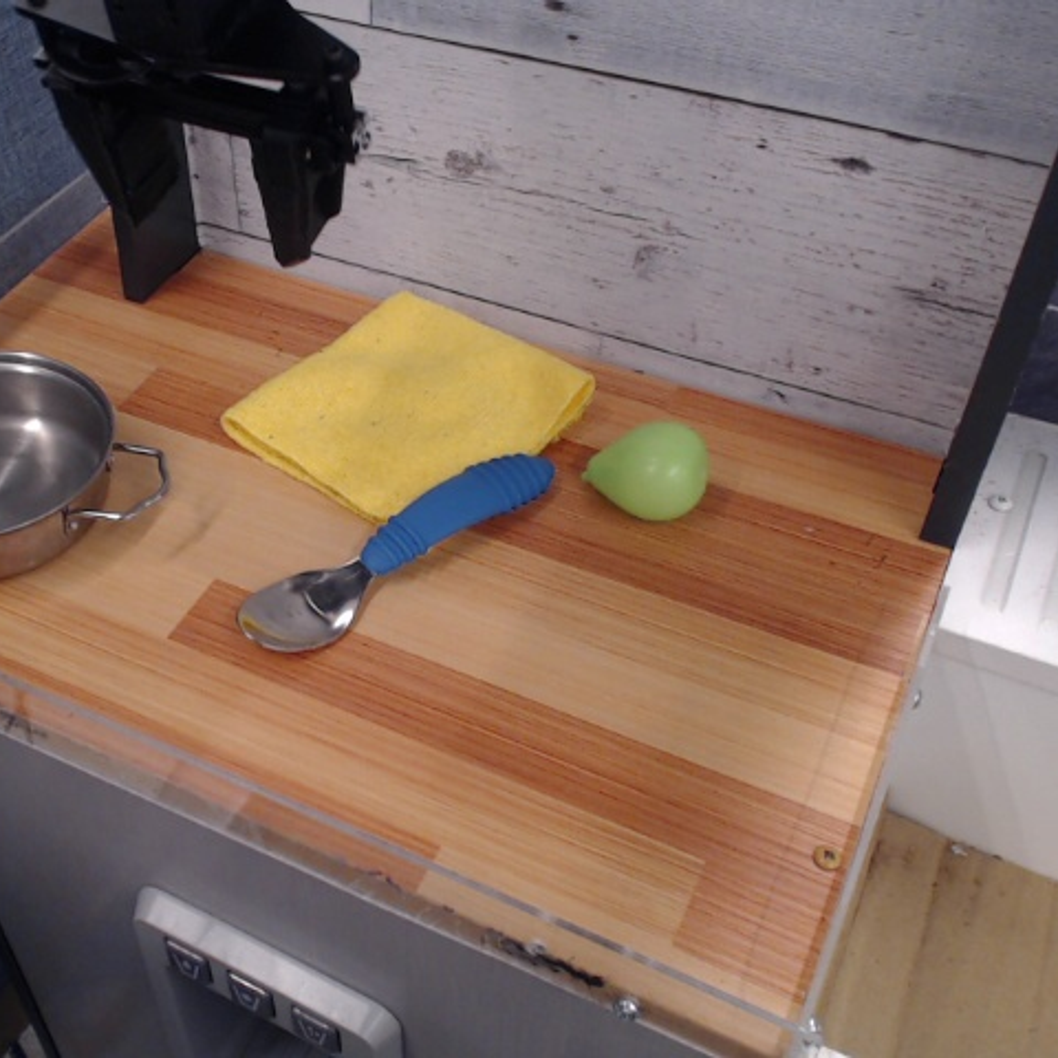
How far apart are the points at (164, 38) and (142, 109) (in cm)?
3.8
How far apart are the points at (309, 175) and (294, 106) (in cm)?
1.9
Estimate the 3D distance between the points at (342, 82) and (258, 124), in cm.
3.3
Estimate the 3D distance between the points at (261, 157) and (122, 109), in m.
0.052
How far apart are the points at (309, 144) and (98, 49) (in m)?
0.070
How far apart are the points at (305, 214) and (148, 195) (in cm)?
6.6
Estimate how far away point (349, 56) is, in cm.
33.7
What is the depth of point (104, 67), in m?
0.375
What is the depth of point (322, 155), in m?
0.358
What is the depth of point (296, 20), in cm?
34.7
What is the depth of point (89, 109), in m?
0.370
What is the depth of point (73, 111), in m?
0.373
